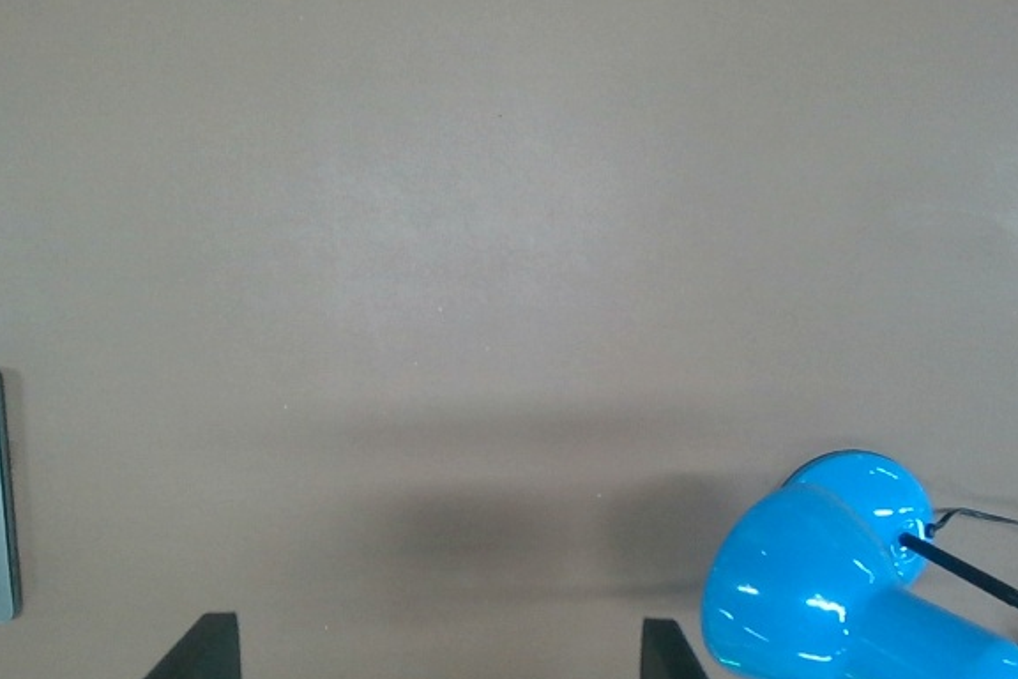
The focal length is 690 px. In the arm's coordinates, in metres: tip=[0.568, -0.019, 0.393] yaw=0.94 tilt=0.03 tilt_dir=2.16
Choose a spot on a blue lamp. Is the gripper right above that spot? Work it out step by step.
Blue lamp: at (812, 609)
Where the gripper would land: (469, 413)
Offset right in the image ≈ 0.171 m
Offset up in the image ≈ -0.067 m
Image right, in the arm's axes = (cos(yaw), sin(yaw)) = (cos(0.94), sin(0.94)) = (0.590, 0.808)
Image up, in the arm's axes = (-sin(yaw), cos(yaw)) = (-0.808, 0.590)
Move = offset right * image right + offset up * image up = 0.171 * (0.590, 0.808) + (-0.067) * (-0.808, 0.590) = (0.155, 0.099) m
Goal = tip + move = (0.568, -0.019) + (0.155, 0.099) = (0.723, 0.080) m
Distance to move = sqrt(0.155^2 + 0.099^2) = 0.184 m
Lined up (within 0.02 m)? 0.184 >= 0.02, so no
